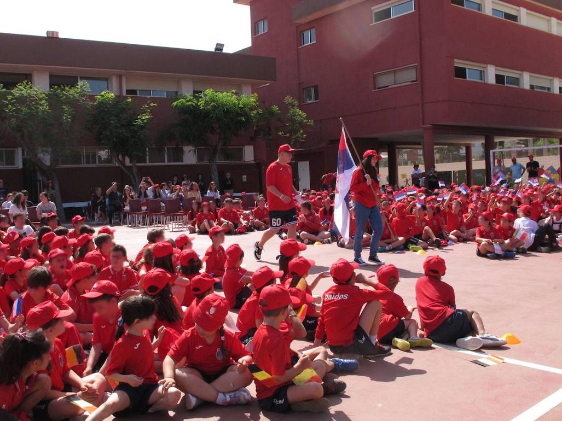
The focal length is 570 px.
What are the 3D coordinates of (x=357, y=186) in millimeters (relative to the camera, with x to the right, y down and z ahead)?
(1345, -432, 10088)

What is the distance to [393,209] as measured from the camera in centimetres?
1321

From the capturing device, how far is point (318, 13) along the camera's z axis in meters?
31.3

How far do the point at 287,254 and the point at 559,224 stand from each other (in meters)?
7.91

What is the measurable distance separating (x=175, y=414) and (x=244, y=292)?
2.76 m

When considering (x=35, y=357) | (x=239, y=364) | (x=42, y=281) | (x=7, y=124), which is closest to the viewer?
(x=35, y=357)

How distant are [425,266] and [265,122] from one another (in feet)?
83.1

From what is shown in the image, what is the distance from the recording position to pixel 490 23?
94.6ft

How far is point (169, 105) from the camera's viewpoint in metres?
29.0

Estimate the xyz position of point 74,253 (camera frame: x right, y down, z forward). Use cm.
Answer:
(-295, 62, 802)

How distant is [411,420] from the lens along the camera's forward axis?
3.98 meters

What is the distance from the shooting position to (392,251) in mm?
11973

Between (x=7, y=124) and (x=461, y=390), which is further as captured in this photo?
(x=7, y=124)

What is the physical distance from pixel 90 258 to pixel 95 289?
2.06m

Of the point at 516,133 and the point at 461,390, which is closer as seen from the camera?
the point at 461,390

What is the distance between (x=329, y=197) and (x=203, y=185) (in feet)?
40.7

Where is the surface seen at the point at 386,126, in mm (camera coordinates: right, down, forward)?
(5315, -4284, 28891)

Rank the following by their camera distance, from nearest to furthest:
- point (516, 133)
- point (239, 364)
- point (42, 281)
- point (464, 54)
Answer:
point (239, 364) → point (42, 281) → point (464, 54) → point (516, 133)

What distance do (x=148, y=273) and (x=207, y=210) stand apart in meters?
11.6

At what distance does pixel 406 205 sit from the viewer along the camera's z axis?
13164mm

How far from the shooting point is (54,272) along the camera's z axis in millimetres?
6550

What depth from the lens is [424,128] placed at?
90.3 ft

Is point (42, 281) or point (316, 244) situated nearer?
point (42, 281)
